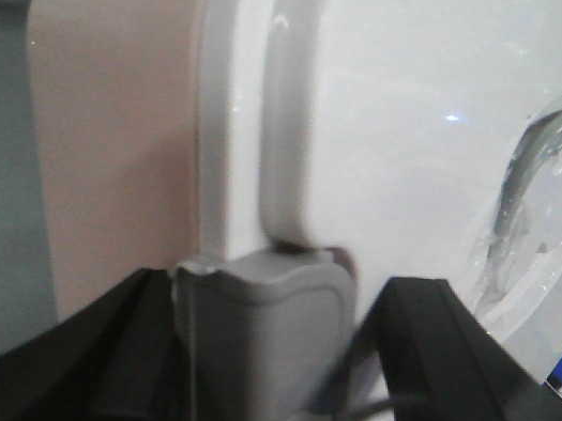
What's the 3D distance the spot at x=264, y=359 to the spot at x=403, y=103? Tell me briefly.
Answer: Straight line: 5.9 cm.
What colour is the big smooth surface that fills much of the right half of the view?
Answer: It is white.
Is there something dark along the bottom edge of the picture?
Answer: Yes, dark, blurry shapes run along the bottom edge.
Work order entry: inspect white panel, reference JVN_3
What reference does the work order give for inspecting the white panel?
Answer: JVN_3
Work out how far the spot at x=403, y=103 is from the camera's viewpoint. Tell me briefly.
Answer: It's roughly 11.1 cm from the lens.
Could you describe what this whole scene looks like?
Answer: This is a blurry close-up of a smooth white object with rounded edges, next to a pinkish-beige vertical strip and a grey area on the left. A curved, shiny rim shows at the right, and dark gripper parts with a grey piece between them fill the bottom.
